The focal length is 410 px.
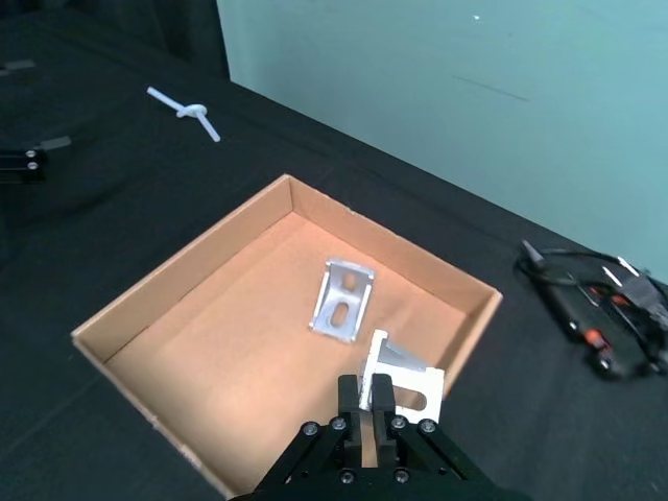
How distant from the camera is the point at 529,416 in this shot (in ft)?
0.892

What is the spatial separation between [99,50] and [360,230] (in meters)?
0.493

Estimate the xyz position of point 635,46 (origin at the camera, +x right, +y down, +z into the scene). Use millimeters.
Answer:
(368, -250, 497)

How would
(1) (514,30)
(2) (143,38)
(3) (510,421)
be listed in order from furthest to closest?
(2) (143,38)
(1) (514,30)
(3) (510,421)

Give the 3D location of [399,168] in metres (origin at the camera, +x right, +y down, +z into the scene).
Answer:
(0.069, -0.086, 0.427)

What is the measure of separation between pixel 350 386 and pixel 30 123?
19.66 inches

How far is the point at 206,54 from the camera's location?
0.793 m

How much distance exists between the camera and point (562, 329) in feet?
1.036

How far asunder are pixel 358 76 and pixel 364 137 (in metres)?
0.125

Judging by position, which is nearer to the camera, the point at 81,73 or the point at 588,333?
the point at 588,333

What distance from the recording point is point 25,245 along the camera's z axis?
34.6 cm

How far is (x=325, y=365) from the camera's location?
28.7 centimetres

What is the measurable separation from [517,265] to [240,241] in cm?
23.7

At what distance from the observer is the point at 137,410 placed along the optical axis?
0.865 feet

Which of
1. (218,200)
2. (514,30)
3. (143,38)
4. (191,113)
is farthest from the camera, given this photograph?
(143,38)

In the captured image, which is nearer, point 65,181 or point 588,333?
point 588,333

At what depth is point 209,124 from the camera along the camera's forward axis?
453 millimetres

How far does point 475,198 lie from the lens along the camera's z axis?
0.403 meters

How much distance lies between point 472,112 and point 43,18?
68.8 centimetres

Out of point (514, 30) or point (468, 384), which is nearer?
point (468, 384)

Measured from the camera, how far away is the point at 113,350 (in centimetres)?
28.2

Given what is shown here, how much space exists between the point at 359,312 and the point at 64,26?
64.9 cm

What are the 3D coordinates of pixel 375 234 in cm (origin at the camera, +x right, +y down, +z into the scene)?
(3.4, -1.4, 33.0)
